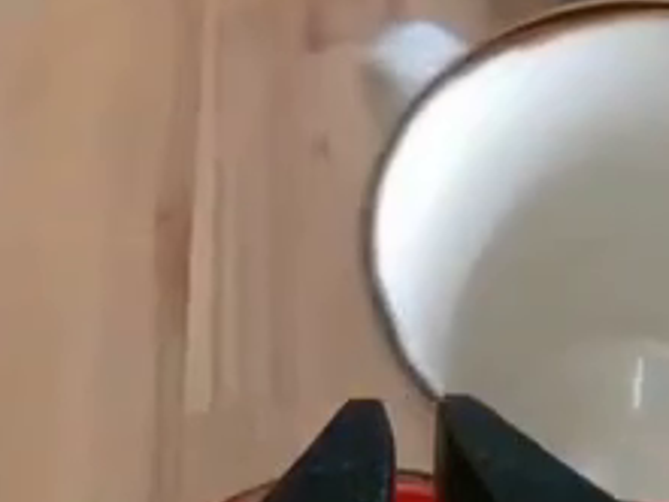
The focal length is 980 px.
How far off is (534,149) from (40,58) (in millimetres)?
317

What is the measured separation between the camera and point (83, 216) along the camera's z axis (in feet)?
1.254

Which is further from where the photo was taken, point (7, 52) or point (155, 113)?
point (7, 52)

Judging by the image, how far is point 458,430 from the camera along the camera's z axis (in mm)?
93

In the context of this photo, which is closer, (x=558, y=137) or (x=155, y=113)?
(x=558, y=137)

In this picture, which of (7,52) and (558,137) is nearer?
(558,137)

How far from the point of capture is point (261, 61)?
406mm

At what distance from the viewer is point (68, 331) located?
35.5 cm

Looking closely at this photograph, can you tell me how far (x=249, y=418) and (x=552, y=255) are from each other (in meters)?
0.175

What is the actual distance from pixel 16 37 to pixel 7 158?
0.231 ft

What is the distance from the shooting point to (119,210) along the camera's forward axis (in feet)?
1.245

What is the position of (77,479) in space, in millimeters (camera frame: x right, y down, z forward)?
(-86, 76, 324)

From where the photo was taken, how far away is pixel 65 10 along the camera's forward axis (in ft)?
1.467

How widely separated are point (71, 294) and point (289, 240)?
0.276 ft

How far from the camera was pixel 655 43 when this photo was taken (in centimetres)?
17.0

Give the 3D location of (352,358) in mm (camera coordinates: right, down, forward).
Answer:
(6, 36, 327)

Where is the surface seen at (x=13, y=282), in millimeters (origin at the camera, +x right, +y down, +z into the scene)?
(-123, 12, 371)

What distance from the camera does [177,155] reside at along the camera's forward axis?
389 millimetres

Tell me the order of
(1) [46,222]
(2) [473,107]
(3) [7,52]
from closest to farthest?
(2) [473,107], (1) [46,222], (3) [7,52]

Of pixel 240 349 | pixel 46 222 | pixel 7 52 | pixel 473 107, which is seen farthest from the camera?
pixel 7 52

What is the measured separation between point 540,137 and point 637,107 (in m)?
0.018

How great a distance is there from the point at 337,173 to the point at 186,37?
0.105m

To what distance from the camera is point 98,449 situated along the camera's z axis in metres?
0.328
